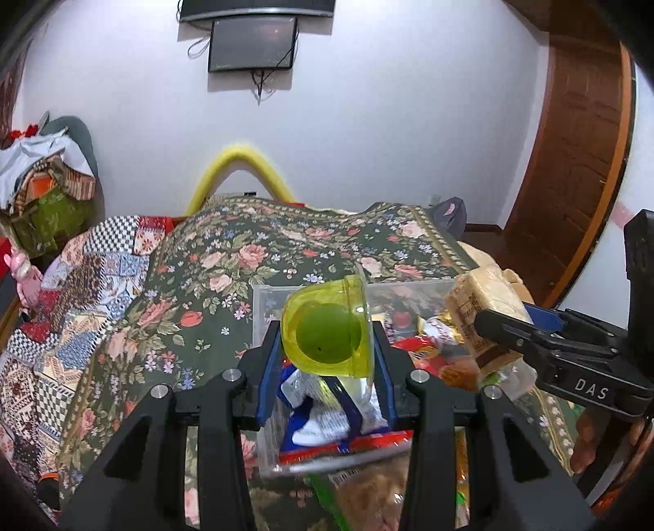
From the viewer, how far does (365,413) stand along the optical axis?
0.456 ft

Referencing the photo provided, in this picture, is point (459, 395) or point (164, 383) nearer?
point (459, 395)

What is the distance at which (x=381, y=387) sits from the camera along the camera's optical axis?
7.7 centimetres

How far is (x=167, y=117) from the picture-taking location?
2.996ft

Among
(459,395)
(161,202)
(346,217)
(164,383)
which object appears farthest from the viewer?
(161,202)

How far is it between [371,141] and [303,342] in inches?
55.06

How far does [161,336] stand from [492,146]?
81.50 inches

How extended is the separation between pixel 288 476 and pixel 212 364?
0.152m

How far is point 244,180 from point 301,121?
434 mm

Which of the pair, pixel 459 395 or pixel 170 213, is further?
pixel 170 213

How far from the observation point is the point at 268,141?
1.154 meters

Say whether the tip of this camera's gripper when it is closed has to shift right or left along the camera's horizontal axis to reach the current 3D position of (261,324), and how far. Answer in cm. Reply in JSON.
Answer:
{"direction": "left", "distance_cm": 5.3}

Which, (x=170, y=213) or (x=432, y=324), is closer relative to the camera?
(x=432, y=324)

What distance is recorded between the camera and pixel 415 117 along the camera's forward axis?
121.4 centimetres

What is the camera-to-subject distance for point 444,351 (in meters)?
0.238

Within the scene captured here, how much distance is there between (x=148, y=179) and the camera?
107.2 cm

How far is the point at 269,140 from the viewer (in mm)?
1150

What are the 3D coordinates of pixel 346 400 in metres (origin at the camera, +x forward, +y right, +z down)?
(0.142, 0.012, 0.086)

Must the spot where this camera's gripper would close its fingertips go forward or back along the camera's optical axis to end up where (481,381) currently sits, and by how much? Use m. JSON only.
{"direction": "forward", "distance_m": 0.056}

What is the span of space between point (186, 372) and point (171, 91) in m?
1.304

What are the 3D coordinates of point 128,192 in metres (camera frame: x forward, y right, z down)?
(1.061, -1.144, -0.412)

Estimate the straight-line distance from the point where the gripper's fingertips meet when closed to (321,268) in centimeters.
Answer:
23.4

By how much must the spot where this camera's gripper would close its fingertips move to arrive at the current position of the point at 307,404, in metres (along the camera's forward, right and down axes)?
(0.020, -0.013, 0.060)

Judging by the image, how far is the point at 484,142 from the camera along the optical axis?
4.539 ft

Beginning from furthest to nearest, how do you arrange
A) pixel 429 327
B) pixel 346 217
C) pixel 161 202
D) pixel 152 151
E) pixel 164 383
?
1. pixel 161 202
2. pixel 152 151
3. pixel 346 217
4. pixel 429 327
5. pixel 164 383

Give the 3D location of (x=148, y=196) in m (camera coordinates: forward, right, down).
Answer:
(1.123, -1.014, -0.384)

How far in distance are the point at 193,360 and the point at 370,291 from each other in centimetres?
20.1
